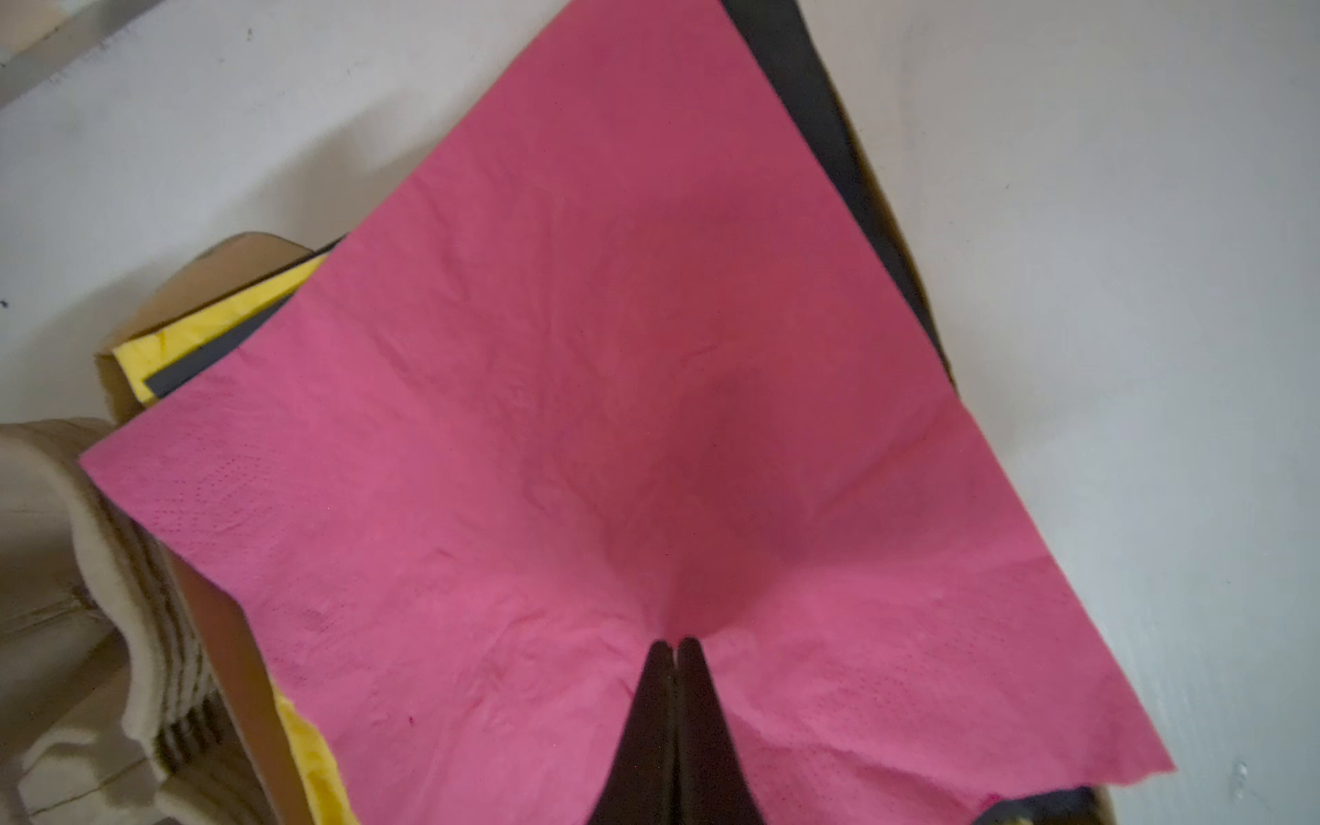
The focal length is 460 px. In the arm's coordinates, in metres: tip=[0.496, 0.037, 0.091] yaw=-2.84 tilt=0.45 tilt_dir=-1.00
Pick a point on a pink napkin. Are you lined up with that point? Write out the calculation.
Pink napkin: at (607, 358)
Going straight down, the gripper lands at: (683, 610)
Gap right in the picture ≈ -0.020 m
Gap up in the picture ≈ 0.060 m
Picture right, in the arm's axes = (cos(yaw), sin(yaw)) = (cos(-2.84), sin(-2.84)) = (-0.955, -0.297)
Picture up, in the arm's axes = (-sin(yaw), cos(yaw)) = (0.297, -0.955)
Move = gap right × picture right + gap up × picture up = -0.020 × (-0.955, -0.297) + 0.060 × (0.297, -0.955) = (0.037, -0.051) m
New position = tip + move = (0.496, 0.037) + (0.037, -0.051) = (0.533, -0.014) m
Distance to move = √(0.037² + (-0.051)²) = 0.063 m
Lined up (within 0.02 m)? 0.063 ≥ 0.02, so no
